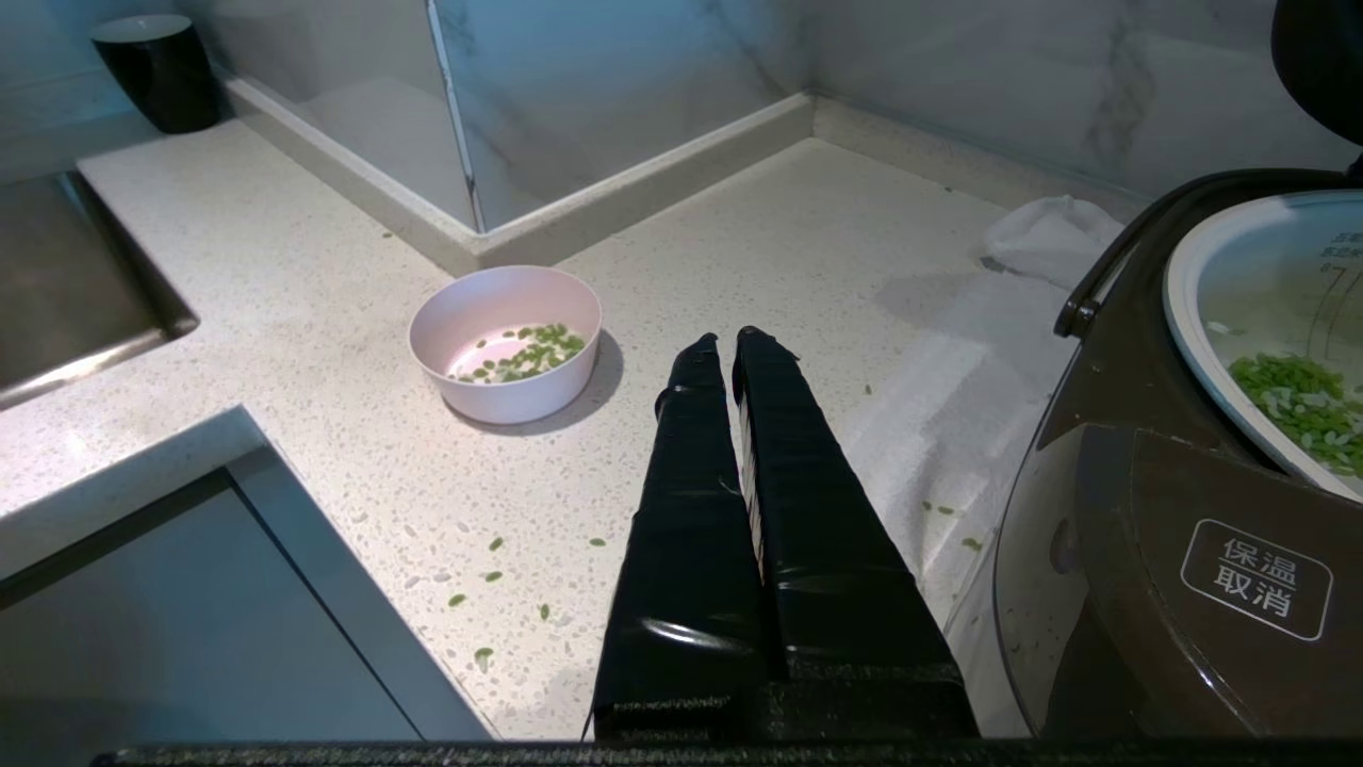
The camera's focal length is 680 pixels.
**Question:** Tell me if the bowl at pixel column 507, row 340 would slide into a 0.079 meters opening without touching the sides. (Y/N)
**Answer:** N

**Question:** Please identify which of the pot at pixel column 1267, row 319 and the white cloth at pixel column 1049, row 235 is nearest the camera.
**Answer:** The pot

**Question:** Which is nearer to the camera, would you say: the rice cooker at pixel column 1192, row 554 or the bowl at pixel column 507, row 340?
**Answer:** The rice cooker

